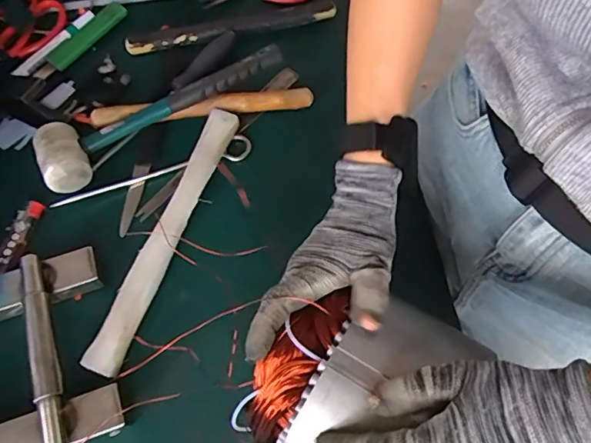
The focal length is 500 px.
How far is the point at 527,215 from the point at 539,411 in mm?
137

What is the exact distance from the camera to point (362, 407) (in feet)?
1.03

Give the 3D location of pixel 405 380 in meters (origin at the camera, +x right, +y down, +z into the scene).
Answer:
(0.066, 0.096, 0.302)

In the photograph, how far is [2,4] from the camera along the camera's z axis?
0.64 metres

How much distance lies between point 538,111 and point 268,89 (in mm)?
387

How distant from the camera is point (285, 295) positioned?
345mm

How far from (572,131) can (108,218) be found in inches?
17.39

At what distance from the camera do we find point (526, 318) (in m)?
0.46

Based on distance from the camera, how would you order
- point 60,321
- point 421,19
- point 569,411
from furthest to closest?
1. point 60,321
2. point 421,19
3. point 569,411

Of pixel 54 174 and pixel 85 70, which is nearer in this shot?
pixel 54 174

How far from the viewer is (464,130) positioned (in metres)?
0.40

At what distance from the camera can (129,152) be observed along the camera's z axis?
1.830 feet

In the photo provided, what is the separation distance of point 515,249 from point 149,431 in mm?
345

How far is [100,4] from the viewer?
2.121 ft

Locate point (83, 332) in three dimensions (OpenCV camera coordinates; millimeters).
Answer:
(-208, 109, 490)

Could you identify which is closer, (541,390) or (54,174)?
(541,390)

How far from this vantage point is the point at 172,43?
619 mm

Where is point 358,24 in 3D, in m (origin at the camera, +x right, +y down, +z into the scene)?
(0.048, -0.148, 0.376)

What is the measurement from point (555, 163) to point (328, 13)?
1.451 ft

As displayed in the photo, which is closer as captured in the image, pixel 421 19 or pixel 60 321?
pixel 421 19

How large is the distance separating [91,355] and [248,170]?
0.25 meters

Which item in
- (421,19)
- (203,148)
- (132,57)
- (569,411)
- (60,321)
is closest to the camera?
(569,411)

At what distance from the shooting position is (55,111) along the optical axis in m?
0.58
